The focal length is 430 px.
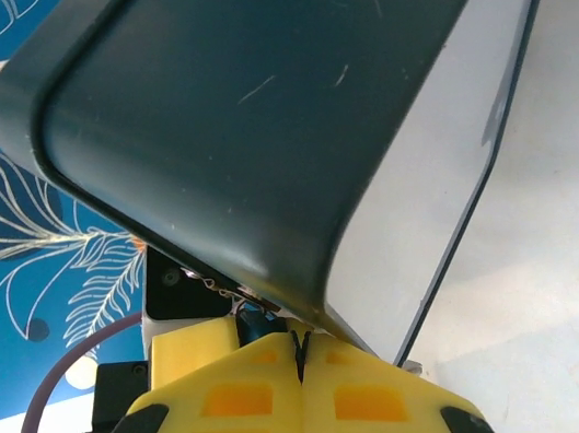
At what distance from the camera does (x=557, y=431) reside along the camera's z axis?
273 millimetres

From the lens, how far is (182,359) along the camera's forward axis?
125mm

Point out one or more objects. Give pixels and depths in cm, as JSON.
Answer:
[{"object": "padlock", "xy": [251, 325], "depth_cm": 12.0}]

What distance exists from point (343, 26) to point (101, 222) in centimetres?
66.8

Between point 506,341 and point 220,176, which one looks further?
point 506,341

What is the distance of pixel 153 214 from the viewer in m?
0.072

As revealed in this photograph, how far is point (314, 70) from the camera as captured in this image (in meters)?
0.067

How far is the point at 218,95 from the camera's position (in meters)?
0.070

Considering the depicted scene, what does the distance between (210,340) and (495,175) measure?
22.0 cm

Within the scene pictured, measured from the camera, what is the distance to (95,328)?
66.7 centimetres

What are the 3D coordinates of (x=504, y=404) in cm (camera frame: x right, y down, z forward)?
(16.4, 14.4, 32.7)

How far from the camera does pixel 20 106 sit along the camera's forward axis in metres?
0.079

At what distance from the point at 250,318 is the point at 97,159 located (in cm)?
6.4

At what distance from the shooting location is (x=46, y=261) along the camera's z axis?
0.655 meters

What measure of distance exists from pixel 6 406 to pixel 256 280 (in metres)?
0.770

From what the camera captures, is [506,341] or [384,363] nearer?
[384,363]

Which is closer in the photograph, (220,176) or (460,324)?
(220,176)

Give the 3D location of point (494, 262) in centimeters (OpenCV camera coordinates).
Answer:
(14.2, 3.2, 29.5)
